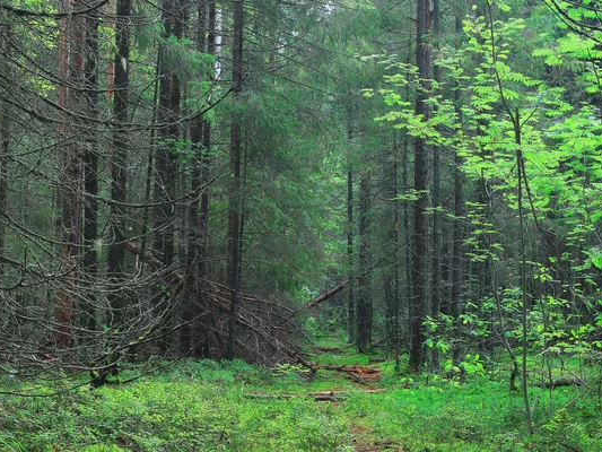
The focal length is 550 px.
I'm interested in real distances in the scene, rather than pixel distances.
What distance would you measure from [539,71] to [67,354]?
15694 millimetres

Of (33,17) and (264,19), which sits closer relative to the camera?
(33,17)

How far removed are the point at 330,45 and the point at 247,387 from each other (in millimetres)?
9337

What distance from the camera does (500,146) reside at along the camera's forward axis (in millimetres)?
7309

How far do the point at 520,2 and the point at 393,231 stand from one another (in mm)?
8279

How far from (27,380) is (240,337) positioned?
10329mm

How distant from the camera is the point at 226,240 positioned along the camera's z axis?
50.5 feet

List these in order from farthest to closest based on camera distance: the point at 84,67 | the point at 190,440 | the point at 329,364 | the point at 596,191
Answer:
the point at 329,364 > the point at 84,67 > the point at 596,191 > the point at 190,440

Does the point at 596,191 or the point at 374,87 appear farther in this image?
the point at 374,87

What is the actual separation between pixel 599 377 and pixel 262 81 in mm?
10085

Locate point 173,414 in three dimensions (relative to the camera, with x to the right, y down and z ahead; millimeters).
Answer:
(-1493, 2199, 6400)

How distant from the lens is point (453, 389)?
10451 millimetres

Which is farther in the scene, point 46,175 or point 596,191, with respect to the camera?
point 596,191

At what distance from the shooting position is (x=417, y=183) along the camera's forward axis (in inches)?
568

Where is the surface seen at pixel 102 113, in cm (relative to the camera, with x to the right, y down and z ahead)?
(-210, -119, 577)

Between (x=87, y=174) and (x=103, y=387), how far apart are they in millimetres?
5083

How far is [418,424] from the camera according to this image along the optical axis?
25.8ft

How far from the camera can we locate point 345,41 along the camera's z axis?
46.9 ft

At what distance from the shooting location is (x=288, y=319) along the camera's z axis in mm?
16060

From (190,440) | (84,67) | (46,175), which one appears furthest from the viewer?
(84,67)

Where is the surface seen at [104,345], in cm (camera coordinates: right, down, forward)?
(-179, 108, 497)

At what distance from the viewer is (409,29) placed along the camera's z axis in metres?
17.5

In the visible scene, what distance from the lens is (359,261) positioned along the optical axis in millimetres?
20767
